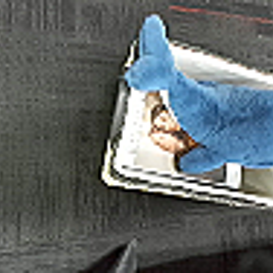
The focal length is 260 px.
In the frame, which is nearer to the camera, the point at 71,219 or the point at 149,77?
the point at 149,77

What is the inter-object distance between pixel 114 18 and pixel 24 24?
204 mm

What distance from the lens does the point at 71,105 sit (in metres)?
0.608

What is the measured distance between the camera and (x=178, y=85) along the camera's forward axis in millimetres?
447

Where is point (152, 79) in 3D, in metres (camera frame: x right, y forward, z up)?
(0.025, 0.393, 0.085)

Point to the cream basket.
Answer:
(262, 195)

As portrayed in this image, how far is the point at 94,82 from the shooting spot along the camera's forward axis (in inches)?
24.70

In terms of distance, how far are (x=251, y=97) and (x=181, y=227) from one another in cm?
34.6

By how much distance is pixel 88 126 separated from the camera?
1.997ft

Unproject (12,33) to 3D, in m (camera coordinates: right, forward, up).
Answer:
(-0.266, 0.609, 0.225)

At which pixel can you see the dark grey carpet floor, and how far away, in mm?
(15, 132), 577 mm

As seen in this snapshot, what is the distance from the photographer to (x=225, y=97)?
0.474 metres

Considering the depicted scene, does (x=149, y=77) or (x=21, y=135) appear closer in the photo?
(x=149, y=77)

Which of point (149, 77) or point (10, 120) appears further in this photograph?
point (10, 120)

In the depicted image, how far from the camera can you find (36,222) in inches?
21.86

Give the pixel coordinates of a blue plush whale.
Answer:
[239, 123]

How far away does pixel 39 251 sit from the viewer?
547 mm

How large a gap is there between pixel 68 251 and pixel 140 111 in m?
0.329

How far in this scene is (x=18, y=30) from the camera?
61.3 centimetres

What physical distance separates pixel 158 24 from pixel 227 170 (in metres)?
0.325
